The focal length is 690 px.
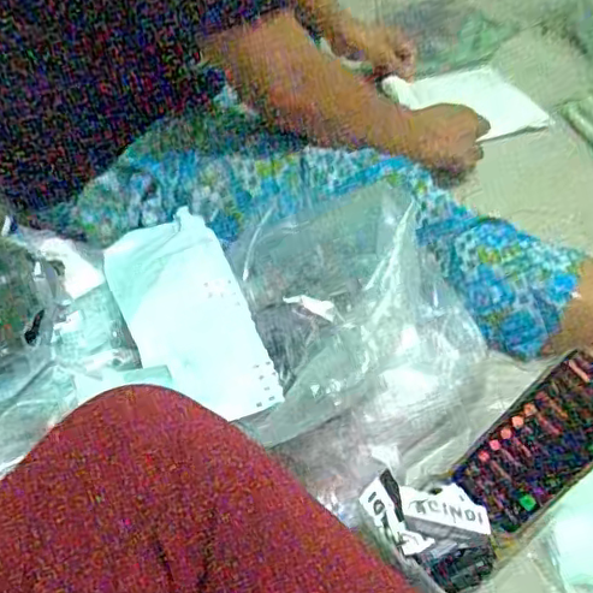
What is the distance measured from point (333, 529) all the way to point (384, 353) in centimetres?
15.4

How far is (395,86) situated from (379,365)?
57.2cm

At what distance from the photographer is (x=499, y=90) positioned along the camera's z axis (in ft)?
3.331

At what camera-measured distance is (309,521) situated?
1.501 ft

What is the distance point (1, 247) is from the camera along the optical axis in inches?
21.91

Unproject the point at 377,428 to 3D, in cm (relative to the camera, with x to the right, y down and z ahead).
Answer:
(6.9, 11.6, 58.6)

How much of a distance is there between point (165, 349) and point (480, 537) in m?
0.303

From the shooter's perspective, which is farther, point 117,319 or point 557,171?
point 557,171

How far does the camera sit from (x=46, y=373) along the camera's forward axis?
0.512m

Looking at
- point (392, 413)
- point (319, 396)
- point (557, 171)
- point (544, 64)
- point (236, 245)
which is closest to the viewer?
point (319, 396)

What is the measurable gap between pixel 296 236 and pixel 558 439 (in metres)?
0.292

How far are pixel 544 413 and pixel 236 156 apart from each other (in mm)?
379

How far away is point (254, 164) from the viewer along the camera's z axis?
709mm

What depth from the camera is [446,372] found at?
623 mm

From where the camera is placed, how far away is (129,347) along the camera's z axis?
564mm

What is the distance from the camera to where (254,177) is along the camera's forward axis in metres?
0.705

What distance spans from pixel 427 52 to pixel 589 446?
0.750m

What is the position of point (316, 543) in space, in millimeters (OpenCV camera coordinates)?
(14, 171, 457)

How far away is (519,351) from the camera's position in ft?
2.346

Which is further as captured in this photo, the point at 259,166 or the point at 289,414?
the point at 259,166

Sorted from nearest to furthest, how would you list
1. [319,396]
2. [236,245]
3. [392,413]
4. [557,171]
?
1. [319,396]
2. [392,413]
3. [236,245]
4. [557,171]

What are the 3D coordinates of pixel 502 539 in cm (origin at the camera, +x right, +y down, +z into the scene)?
(16.8, 20.0, 54.9)
